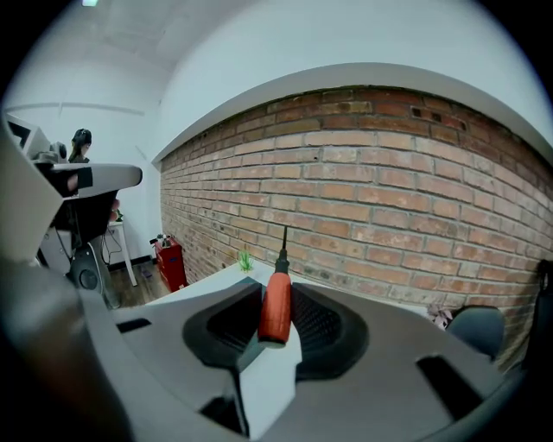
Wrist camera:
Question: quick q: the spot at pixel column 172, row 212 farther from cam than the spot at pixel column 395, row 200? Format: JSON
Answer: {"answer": true}

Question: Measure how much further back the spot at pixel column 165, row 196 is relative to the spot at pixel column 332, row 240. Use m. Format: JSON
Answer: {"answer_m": 0.832}

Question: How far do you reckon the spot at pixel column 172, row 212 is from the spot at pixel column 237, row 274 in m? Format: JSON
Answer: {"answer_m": 1.169}

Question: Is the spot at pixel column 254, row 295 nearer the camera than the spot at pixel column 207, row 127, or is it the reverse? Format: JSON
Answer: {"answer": "spot at pixel column 254, row 295"}

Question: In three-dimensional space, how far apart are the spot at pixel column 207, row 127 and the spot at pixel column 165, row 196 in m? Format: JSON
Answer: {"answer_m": 1.129}

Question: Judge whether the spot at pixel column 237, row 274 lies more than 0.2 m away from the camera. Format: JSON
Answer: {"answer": true}

